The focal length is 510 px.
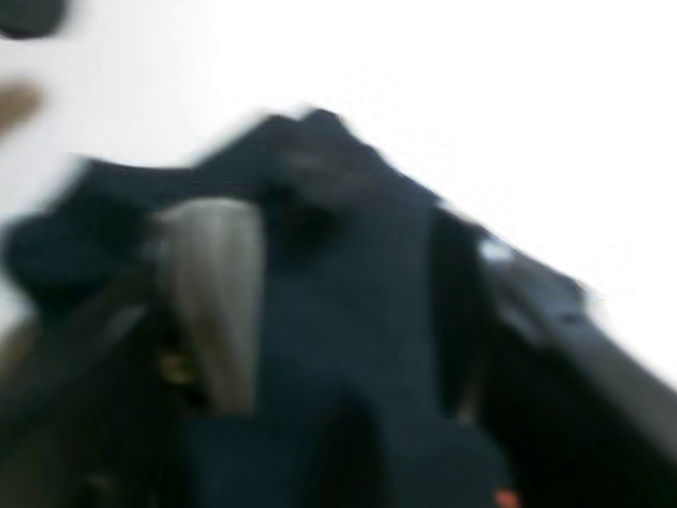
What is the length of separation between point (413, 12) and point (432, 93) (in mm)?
59

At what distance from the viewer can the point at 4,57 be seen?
0.275 meters

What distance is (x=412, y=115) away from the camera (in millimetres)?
272

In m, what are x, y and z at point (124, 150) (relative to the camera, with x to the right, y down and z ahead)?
(-0.106, -0.051, 0.255)

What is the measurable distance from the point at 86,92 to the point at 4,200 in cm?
7.0

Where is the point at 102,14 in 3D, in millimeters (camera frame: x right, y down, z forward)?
(-131, -132, 288)

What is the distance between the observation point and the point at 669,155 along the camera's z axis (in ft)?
0.897

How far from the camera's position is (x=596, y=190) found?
26.1 centimetres

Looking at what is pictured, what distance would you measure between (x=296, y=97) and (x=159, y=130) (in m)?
0.072

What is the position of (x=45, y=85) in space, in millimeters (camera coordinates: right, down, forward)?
(-152, -87, 268)

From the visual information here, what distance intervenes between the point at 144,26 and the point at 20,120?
84 millimetres

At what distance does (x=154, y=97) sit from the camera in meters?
0.268

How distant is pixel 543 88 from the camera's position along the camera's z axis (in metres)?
0.285

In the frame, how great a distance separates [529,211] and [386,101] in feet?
0.308

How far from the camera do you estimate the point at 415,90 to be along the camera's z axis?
10.97 inches

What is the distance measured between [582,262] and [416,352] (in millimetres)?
103

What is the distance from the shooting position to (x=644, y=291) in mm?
241

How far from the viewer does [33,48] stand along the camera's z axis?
0.915ft
